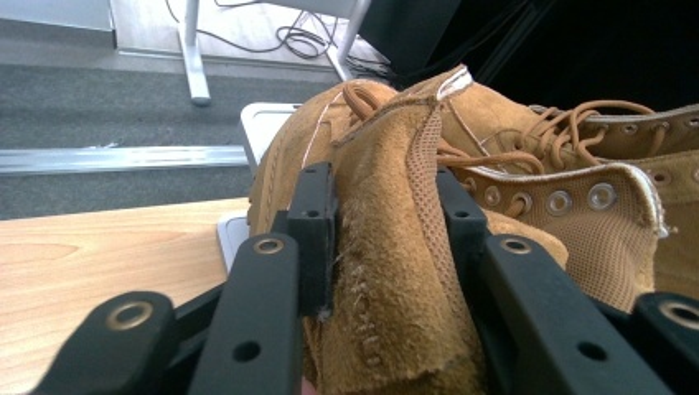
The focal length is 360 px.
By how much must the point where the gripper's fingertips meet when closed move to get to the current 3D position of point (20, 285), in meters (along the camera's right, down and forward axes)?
(-0.284, 0.072, 0.185)

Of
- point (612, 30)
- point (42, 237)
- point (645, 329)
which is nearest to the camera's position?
point (645, 329)

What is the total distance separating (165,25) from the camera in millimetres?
1568

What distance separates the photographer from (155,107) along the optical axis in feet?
4.190

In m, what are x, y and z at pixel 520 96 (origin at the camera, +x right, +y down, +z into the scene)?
(0.688, -0.409, 1.435)

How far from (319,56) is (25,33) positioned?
1.193 metres

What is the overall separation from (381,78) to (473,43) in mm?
664

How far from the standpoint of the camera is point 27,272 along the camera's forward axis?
0.303 m

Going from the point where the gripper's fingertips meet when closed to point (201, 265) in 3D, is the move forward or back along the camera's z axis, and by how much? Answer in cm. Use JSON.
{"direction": "forward", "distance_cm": 25.4}

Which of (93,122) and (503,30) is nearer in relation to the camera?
(93,122)

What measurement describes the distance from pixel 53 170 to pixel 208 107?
550mm

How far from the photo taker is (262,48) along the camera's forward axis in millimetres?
1764

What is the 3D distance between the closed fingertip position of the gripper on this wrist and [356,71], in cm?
199.1

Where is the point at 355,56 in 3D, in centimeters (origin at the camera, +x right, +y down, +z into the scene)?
(3.4, -81.9, 207.3)

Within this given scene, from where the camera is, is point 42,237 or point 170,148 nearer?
point 42,237

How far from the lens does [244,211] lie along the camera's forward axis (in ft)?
1.352

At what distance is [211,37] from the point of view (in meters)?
1.659

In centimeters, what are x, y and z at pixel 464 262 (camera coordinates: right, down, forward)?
(2.6, 1.5, 8.2)

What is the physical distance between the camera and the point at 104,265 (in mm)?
330

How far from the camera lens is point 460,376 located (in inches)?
2.43

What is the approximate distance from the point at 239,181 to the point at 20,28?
35.37 inches

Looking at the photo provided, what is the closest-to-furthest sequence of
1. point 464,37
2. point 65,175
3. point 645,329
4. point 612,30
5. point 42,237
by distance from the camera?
point 645,329 < point 42,237 < point 65,175 < point 612,30 < point 464,37

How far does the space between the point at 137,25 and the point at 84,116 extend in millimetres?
581

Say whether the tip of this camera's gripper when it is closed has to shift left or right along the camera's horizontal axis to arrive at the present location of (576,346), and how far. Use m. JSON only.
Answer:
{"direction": "right", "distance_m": 0.022}

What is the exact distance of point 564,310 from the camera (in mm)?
57

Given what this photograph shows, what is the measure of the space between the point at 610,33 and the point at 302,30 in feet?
4.820

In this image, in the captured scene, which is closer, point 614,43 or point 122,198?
point 122,198
